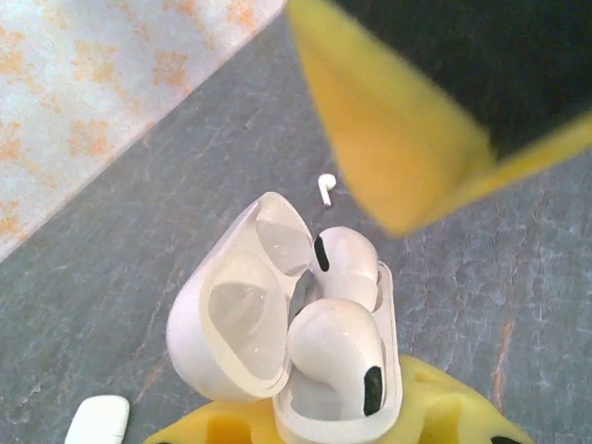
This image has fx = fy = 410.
A grasp on the earbud at (334, 341) requires a jaw opening of about 1.3 cm.
The range from the camera to the charging case at (230, 316) is 6.2 cm.
End to end, the earbud at (334, 341) spans about 1.8 cm.
The distance from the camera to the earbud at (334, 341) comes out to 6.3 cm.
